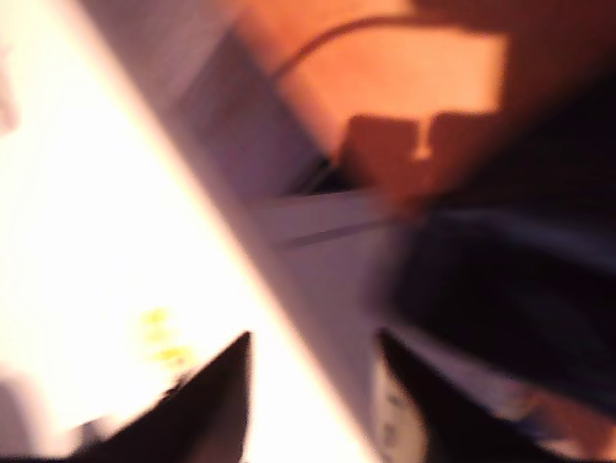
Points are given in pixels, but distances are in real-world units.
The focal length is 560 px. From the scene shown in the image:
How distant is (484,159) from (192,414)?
0.510 feet

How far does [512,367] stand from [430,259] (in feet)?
0.169

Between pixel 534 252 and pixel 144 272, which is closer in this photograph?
pixel 534 252

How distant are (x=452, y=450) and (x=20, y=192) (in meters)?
0.332

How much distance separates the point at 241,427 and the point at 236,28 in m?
0.198

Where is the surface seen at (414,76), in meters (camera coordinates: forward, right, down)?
(0.217, 0.041, -0.060)

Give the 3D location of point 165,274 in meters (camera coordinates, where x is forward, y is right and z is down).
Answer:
(0.293, -0.075, 0.023)

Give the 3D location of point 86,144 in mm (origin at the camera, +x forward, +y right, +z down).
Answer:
(309, -123, -48)

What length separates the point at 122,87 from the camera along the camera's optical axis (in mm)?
297

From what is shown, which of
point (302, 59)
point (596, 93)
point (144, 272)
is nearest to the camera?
point (596, 93)

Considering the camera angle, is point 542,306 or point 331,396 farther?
point 331,396

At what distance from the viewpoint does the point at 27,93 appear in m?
0.329

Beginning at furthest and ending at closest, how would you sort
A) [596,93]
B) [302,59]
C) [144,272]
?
[144,272] → [302,59] → [596,93]

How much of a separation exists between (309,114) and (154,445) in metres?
0.184

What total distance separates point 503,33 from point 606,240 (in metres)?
0.080

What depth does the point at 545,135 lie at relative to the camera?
0.196 metres

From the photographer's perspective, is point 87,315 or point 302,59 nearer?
point 302,59

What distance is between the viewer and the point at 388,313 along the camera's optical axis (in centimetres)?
24.0

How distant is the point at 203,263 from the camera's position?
27.9cm

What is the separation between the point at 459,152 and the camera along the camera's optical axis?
0.213m

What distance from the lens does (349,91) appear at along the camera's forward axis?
0.232 metres

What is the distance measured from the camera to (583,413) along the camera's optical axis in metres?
0.207

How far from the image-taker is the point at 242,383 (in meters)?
0.109
